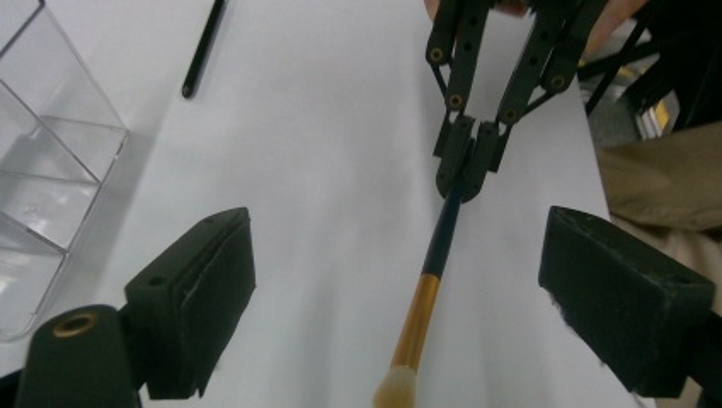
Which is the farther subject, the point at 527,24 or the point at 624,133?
the point at 624,133

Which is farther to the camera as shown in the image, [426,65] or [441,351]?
[426,65]

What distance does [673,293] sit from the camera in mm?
61

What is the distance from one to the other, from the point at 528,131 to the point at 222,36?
0.790 feet

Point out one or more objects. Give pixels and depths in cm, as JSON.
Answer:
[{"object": "thin brush", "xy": [438, 247], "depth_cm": 14.1}, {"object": "box", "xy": [43, 170], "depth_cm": 16.4}]

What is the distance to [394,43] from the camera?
299 mm

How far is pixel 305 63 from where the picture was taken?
0.904 feet

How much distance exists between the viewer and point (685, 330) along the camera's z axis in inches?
2.48

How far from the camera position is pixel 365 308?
0.646ft

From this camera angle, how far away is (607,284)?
7.5cm

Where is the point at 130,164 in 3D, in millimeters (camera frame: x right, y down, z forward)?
(-137, -24, 217)

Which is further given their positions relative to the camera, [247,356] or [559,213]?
[247,356]

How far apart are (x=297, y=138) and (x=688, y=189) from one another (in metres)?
0.426

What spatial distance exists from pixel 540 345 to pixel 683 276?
157 mm

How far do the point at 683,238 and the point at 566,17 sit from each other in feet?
1.067

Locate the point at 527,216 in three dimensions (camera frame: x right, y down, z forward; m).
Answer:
(0.107, 0.008, 0.239)

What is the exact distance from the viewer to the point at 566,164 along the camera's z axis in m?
0.265

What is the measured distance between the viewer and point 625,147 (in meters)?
0.492
